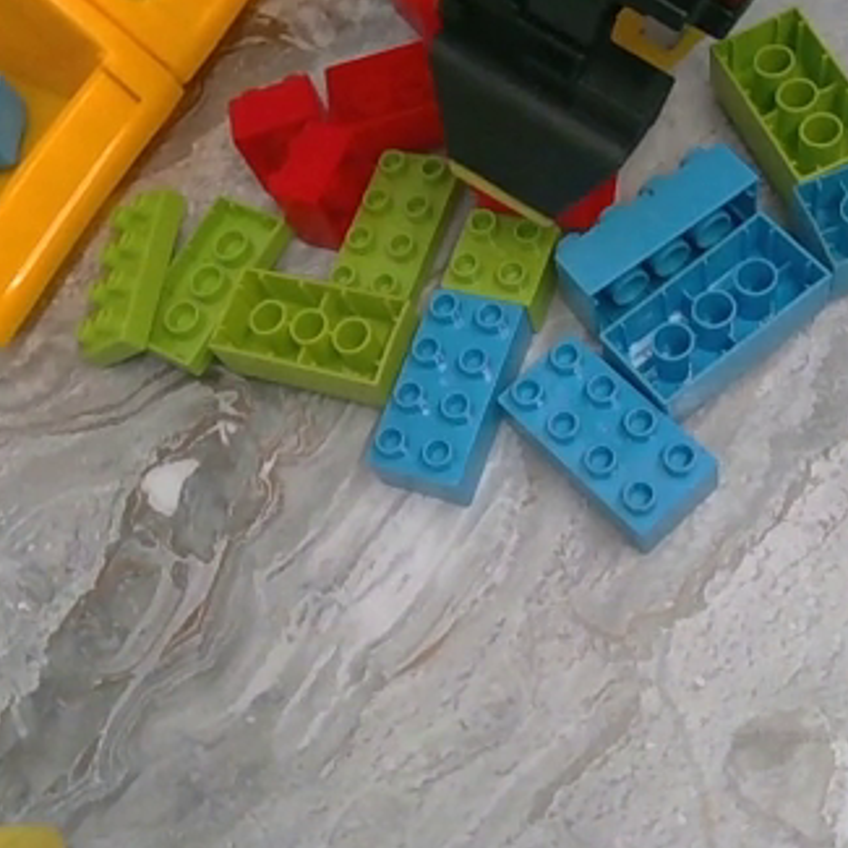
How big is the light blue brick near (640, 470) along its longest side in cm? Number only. 6.6
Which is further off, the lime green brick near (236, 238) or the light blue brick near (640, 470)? lime green brick
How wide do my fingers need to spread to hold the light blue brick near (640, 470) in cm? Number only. 3.2
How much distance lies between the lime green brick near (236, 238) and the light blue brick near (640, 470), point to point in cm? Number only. 17.8
